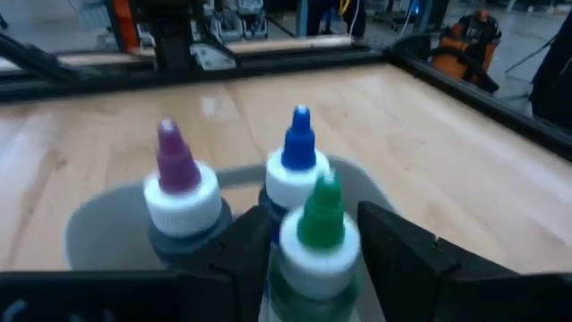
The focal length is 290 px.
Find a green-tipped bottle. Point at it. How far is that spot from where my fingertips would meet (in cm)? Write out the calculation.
Where the fingertips would meet: at (315, 212), depth: about 10.9 cm
Green-tipped bottle: at (319, 234), depth: about 8.6 cm
Forward = object depth - fingertip depth = 8.6 - 10.9 = -2.3 cm
Right of the fingertips: about -0.1 cm
Down from the fingertips: about 0.3 cm
Distance = sqrt(forward^2 + right^2 + down^2) = sqrt((-2.3)^2 + (-0.1)^2 + 0.3^2) = 2.3 cm
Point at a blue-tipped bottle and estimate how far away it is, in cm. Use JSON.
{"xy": [297, 165], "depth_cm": 11.6}
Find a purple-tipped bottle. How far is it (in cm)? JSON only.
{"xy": [180, 191], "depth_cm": 10.4}
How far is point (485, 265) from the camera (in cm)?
6.1
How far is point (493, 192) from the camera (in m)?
0.260
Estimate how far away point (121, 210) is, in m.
0.132
